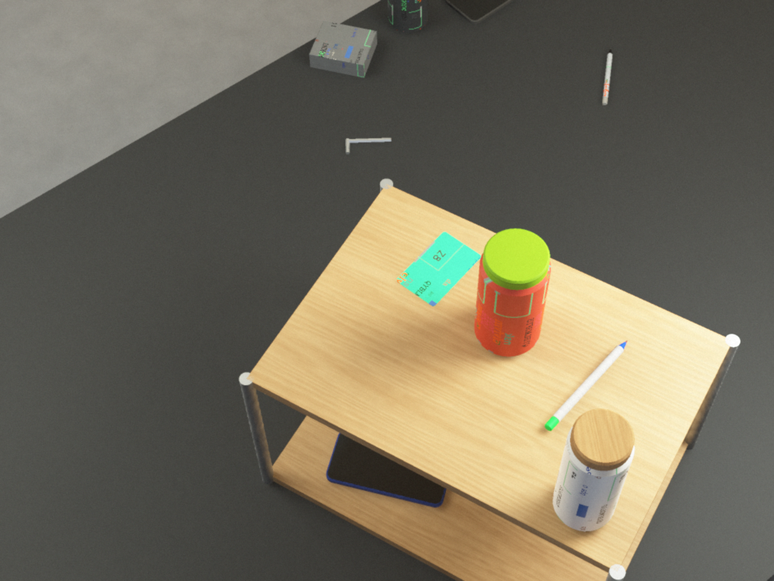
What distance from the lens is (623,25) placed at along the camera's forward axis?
193.6cm

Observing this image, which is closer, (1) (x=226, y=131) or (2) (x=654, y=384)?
(2) (x=654, y=384)

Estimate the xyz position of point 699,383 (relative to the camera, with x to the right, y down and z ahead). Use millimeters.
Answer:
(324, 96, 1319)

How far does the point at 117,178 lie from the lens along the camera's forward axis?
1.791 meters

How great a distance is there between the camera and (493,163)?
1796 millimetres

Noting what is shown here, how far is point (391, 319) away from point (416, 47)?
0.682 m

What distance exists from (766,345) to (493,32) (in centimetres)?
63.9

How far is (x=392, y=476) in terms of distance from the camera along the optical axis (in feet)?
4.974

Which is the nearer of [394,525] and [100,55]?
[394,525]

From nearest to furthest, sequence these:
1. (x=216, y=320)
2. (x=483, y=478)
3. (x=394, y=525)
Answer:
(x=483, y=478) → (x=394, y=525) → (x=216, y=320)

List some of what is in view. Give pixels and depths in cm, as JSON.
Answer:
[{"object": "pen", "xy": [607, 78], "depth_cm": 186.9}, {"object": "box", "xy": [343, 49], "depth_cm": 187.8}]

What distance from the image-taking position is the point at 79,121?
2781mm

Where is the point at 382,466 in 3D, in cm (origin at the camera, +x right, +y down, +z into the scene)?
(-0.6, 21.1, 152.3)

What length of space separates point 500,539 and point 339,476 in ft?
0.668

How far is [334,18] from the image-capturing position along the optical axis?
9.640 feet

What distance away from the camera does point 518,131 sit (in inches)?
71.93

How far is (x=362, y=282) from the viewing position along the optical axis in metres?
1.392

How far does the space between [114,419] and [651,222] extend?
760 millimetres
